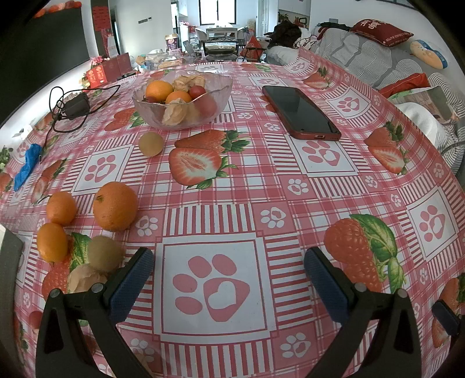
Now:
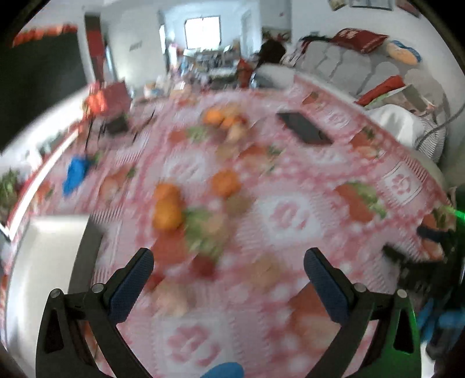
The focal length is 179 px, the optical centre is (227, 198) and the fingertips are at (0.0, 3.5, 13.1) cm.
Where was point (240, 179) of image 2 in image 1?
[155, 193]
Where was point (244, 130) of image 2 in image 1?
[191, 108]
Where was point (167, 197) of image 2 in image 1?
[56, 215]
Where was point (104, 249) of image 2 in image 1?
[21, 264]
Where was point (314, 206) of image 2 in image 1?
[276, 262]
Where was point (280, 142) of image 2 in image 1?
[249, 130]
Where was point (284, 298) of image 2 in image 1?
out of view
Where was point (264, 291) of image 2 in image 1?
out of view
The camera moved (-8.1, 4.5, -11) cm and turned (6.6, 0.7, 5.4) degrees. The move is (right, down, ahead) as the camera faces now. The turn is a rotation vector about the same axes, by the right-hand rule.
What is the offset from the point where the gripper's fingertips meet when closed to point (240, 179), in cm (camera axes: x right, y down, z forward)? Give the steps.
Same point in image 1: (155, 193)
Lens distortion: small
Corrected for the turn = (155, 193) rotated by (-6.6, -0.7, -5.4) degrees = (153, 221)
Disparity in x = 153 - 240 = -87 px
Pixels from centre = 153 - 227 = -74 px
Depth = (focal length × move right - pixels from centre × move ahead) / disparity = (179 × (-8.1) - (-74) × (-11)) / (-87) = (-1449.9 - 814) / (-87) = -2263.9 / (-87) = 26.0 cm
Right of the camera = (x - centre x) × depth / focal length = (240 - 227) × 26.0 / 179 = 1.9 cm
Down from the camera = (y - centre y) × depth / focal length = (179 - 198) × 26.0 / 179 = -2.8 cm
From the fingertips = (right, down, depth) - fingertips = (1.9, -2.8, 26.0) - (0.0, 3.5, 13.1) = (1.9, -6.3, 12.9) cm
Between the fingers? no
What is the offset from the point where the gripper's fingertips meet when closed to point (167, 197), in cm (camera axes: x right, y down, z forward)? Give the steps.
Same point in image 1: (56, 215)
Lens distortion: too large to triangulate
Estimated depth ≈ 20.2 cm
Right of the camera ≈ -7.1 cm
Down from the camera ≈ -0.1 cm
From the fingertips = (right, down, depth) - fingertips = (-7.1, -0.1, 20.2) - (0.0, 3.5, 13.1) = (-7.1, -3.6, 7.1) cm
Between the fingers? no
